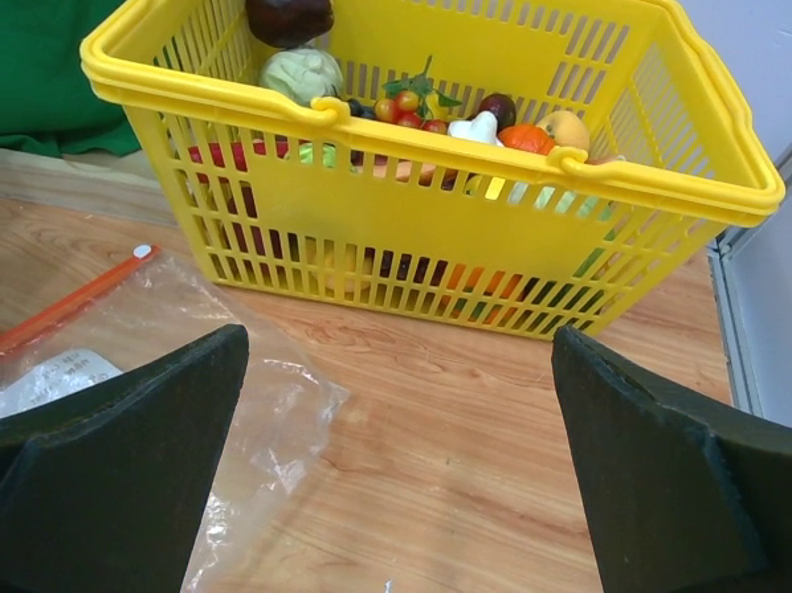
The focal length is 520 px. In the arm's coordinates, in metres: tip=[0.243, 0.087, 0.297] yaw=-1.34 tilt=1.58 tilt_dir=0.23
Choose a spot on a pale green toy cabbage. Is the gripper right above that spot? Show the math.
Pale green toy cabbage: at (305, 76)
Going straight down, the gripper lands at: (336, 559)
Error right in the image ≈ -0.081 m
Error up in the image ≈ 0.398 m
Image right, in the arm's axes = (cos(yaw), sin(yaw)) = (cos(-1.34), sin(-1.34)) = (0.229, -0.973)
Image up, in the arm's axes = (-sin(yaw), cos(yaw)) = (0.973, 0.229)
Move = error right × image right + error up × image up = -0.081 × (0.229, -0.973) + 0.398 × (0.973, 0.229) = (0.369, 0.170) m
Target = tip + move = (0.243, 0.087) + (0.369, 0.170) = (0.612, 0.257) m
Length of the move = √(0.369² + 0.170²) = 0.406 m
Lined up (within 0.02 m)? 0.406 ≥ 0.02, so no
